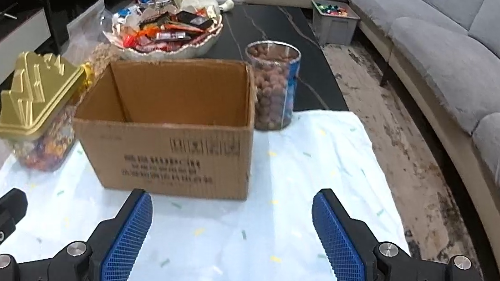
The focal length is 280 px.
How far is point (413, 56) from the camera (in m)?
0.951
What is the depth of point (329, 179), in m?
0.425
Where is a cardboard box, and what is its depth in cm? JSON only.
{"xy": [171, 128], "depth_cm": 30.5}
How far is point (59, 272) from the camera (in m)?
0.066
